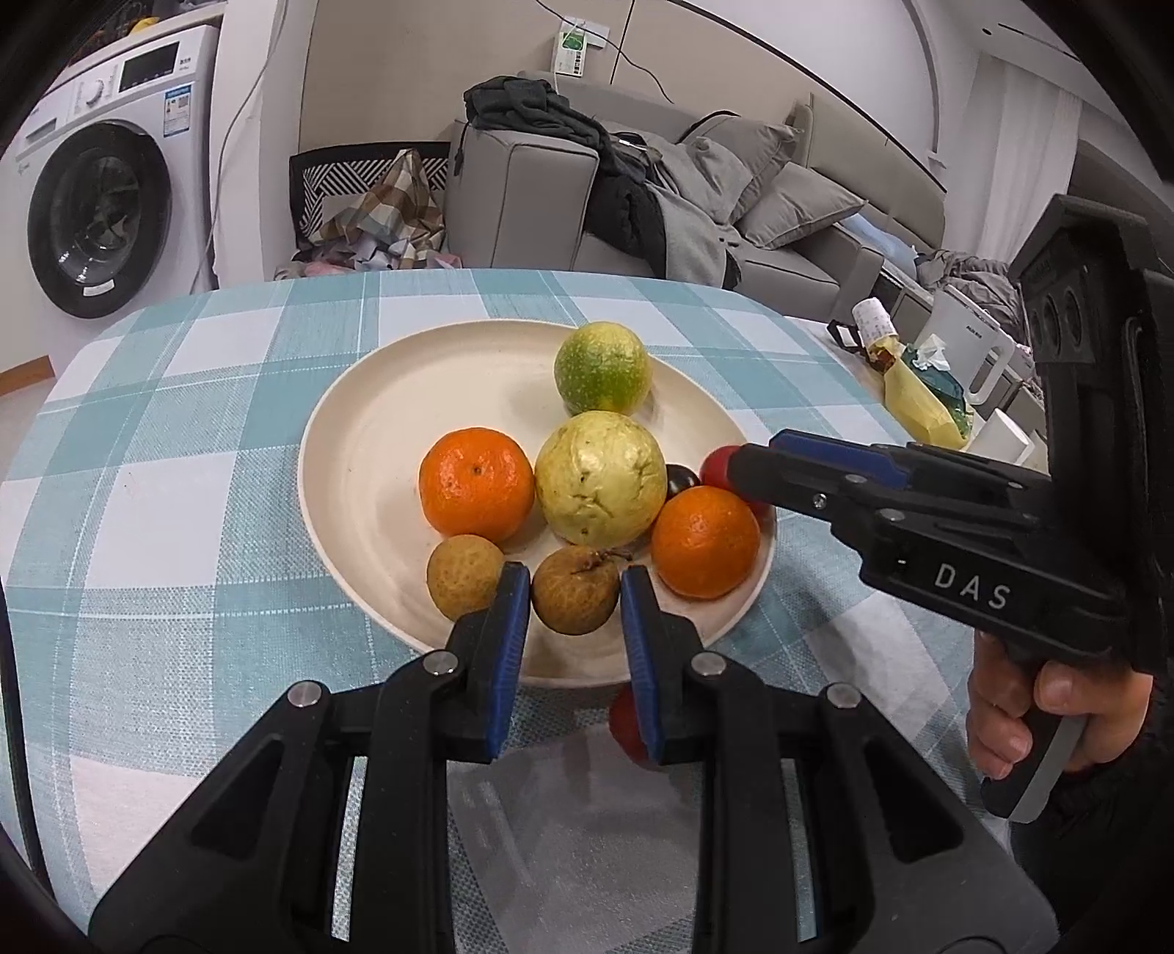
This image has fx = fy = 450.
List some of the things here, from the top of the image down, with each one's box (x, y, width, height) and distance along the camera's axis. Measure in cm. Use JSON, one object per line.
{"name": "gray sofa", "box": [445, 76, 499, 245], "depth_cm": 74.7}
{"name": "black jacket", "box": [464, 76, 178, 105], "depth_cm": 70.4}
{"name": "gray pillow", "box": [683, 114, 115, 108], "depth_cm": 101.7}
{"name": "gray pillow", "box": [737, 164, 128, 86], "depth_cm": 114.2}
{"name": "beige round plate", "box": [298, 320, 477, 368], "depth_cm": 18.1}
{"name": "green lime", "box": [554, 321, 98, 94], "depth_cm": 20.0}
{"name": "yellow plastic bag", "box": [884, 357, 81, 93], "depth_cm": 50.2}
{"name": "dark purple grape", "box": [666, 464, 35, 36], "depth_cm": 17.7}
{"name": "red cherry tomato", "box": [608, 684, 41, 81], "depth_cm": 11.1}

